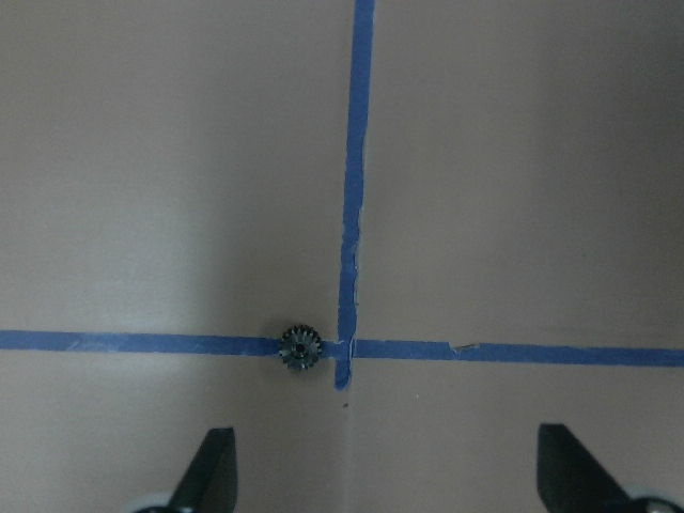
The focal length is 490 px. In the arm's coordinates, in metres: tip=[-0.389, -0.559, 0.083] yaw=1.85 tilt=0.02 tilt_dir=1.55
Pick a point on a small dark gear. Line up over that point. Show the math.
Small dark gear: at (300, 342)
Spot straight below the gripper: (366, 349)
Offset right in the picture: about -0.033 m
Offset up in the picture: about 0.004 m
Picture right, in the arm's axes = (cos(yaw), sin(yaw)) = (cos(1.85), sin(1.85)) = (-0.276, 0.961)
Picture up, in the arm's axes = (-sin(yaw), cos(yaw)) = (-0.961, -0.276)
Move = offset right * picture right + offset up * picture up = -0.033 * (-0.276, 0.961) + 0.004 * (-0.961, -0.276) = (0.005, -0.033) m
New position = tip + move = (-0.389, -0.559) + (0.005, -0.033) = (-0.384, -0.592) m
Distance to move = sqrt(0.005^2 + (-0.033)^2) = 0.033 m
Lined up before moving (within 0.02 m)? 0.033 >= 0.02, so no
